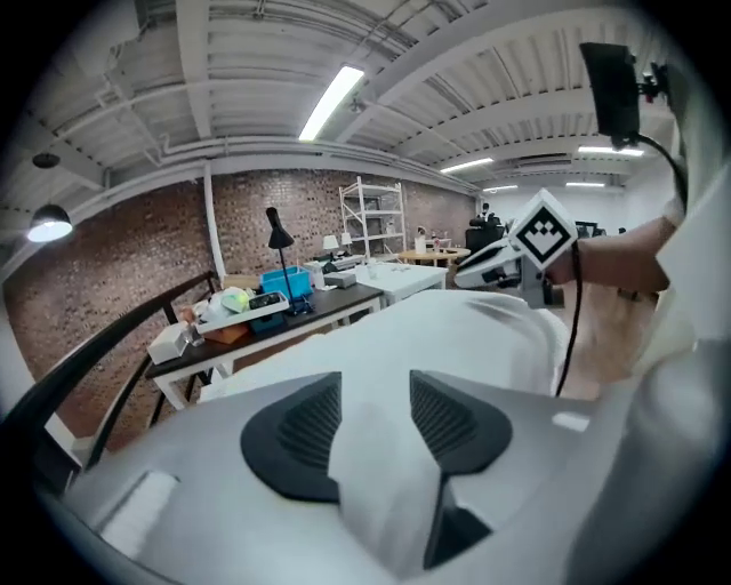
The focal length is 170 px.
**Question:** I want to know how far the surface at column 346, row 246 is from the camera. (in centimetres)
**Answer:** I'd estimate 306.4 centimetres.

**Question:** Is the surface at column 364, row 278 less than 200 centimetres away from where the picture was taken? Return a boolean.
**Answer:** true

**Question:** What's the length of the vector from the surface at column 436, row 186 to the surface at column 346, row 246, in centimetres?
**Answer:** Roughly 357.1 centimetres.

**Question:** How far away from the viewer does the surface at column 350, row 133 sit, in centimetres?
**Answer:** Around 199.6 centimetres.

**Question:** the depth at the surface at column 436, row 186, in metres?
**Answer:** 4.504 metres.

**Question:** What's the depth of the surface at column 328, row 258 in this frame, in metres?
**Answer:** It's roughly 2.397 metres from the lens.

